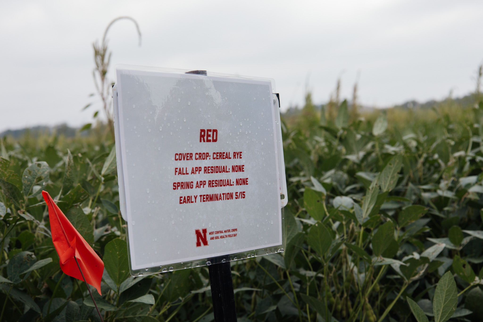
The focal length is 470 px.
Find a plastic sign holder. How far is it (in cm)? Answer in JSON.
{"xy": [198, 166], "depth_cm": 64.1}
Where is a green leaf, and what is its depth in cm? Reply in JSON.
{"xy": [116, 260], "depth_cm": 66.2}
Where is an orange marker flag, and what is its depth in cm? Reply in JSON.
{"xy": [73, 248], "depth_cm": 59.0}
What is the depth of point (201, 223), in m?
0.639
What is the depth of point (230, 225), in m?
0.662
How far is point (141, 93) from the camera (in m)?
0.617
